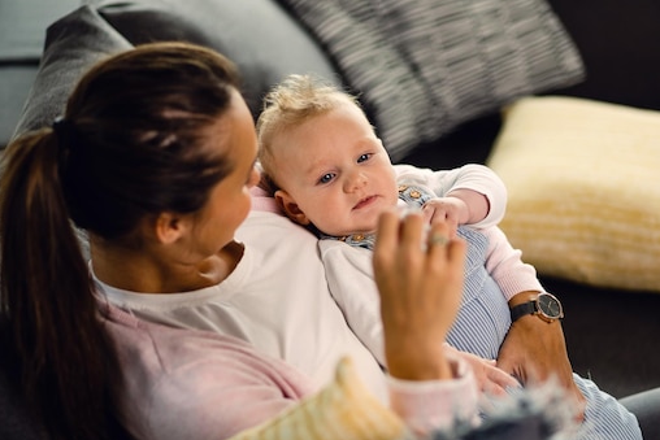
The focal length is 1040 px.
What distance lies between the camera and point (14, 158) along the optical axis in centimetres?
111

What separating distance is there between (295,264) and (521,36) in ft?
3.97

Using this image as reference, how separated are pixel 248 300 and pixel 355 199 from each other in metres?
0.26

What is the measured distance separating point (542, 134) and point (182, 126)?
48.4 inches

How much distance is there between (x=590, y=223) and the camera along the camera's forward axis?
6.36 ft

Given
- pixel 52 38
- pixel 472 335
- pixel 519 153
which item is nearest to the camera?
pixel 472 335

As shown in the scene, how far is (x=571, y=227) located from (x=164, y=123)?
1.07m

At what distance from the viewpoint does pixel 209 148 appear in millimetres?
1107

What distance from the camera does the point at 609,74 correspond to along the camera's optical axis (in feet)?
8.22

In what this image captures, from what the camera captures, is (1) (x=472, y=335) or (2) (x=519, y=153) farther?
(2) (x=519, y=153)

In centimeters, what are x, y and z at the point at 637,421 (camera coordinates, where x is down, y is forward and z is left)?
(30, 153, -46)

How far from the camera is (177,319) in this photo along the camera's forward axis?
1.20m

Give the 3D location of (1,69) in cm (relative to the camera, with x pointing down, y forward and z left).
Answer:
(-31, 217, 68)

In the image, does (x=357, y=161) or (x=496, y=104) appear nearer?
(x=357, y=161)

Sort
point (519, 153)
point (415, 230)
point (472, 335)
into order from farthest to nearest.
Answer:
1. point (519, 153)
2. point (472, 335)
3. point (415, 230)

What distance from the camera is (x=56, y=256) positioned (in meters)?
1.09

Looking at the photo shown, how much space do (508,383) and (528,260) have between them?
0.63 metres

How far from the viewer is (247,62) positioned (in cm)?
186

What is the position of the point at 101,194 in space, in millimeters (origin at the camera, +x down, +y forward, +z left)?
(-27, 1097, 239)

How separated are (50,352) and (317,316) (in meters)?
0.32

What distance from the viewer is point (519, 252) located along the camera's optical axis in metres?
1.61

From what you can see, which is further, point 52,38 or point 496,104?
point 496,104

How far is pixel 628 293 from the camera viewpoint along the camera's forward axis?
1977 mm
